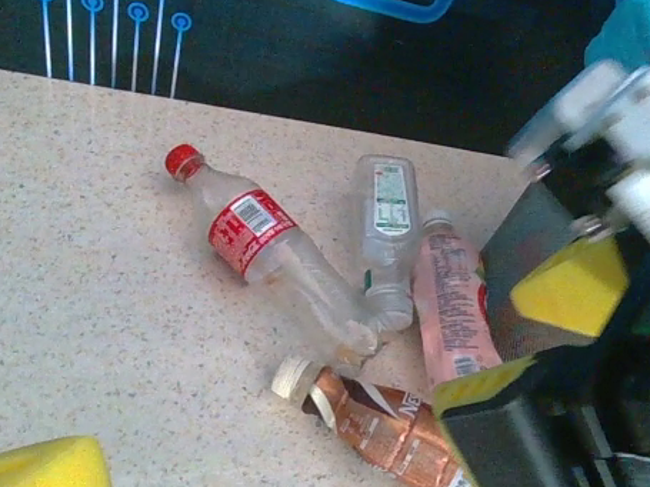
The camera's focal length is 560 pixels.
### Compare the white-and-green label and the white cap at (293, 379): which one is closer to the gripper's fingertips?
the white cap

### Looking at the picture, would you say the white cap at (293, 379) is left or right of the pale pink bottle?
left

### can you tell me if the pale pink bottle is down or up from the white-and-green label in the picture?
down

